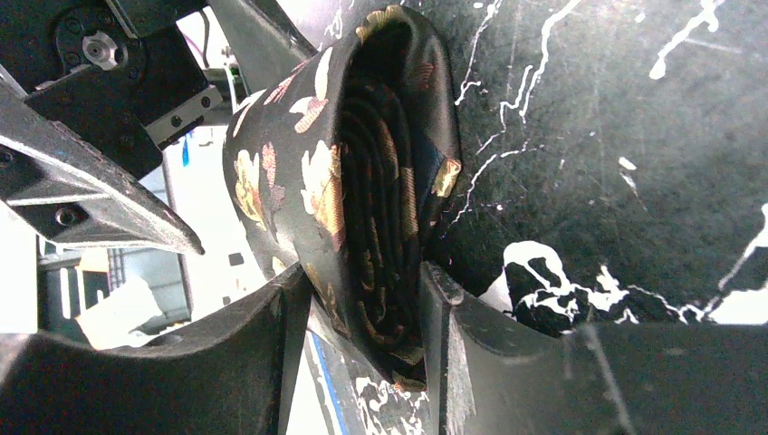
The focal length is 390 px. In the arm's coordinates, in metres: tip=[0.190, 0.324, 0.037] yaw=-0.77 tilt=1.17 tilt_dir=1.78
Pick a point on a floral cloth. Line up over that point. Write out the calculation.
Floral cloth: pixel (350, 149)
Where the gripper would land: (365, 267)
Offset right in the picture: about -0.006 m
Offset up in the picture: about 0.044 m
Picture right, in the arm's axes = (cos(yaw), sin(yaw)) = (cos(-0.77), sin(-0.77)) = (0.718, -0.696)
Picture up, in the arm's axes = (-sin(yaw), cos(yaw)) = (0.696, 0.718)
Move = offset right * picture right + offset up * picture up = -0.006 * (0.718, -0.696) + 0.044 * (0.696, 0.718) = (0.026, 0.036) m
New position = tip + move = (0.190, 0.324) + (0.026, 0.036) = (0.216, 0.360) m
Distance to move = sqrt(0.026^2 + 0.036^2) = 0.044 m
Lined up before the move (within 0.02 m)? 0.044 >= 0.02, so no
